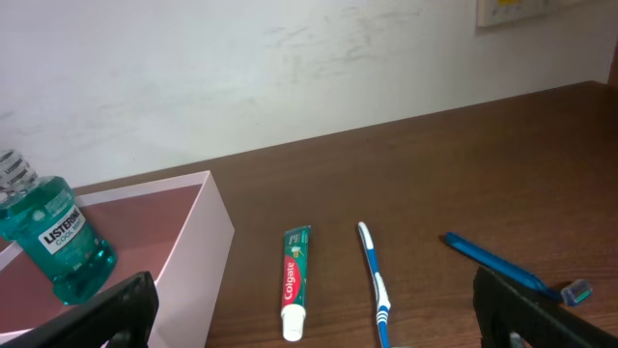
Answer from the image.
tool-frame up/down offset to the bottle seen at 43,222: 0.103 meters down.
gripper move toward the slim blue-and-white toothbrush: 0.064 meters to the right, 0.136 meters down and 0.123 meters forward.
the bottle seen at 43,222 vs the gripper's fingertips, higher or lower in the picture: Higher.
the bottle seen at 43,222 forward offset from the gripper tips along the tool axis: 0.187 meters.
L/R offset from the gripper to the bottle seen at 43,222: 0.263 meters to the left.
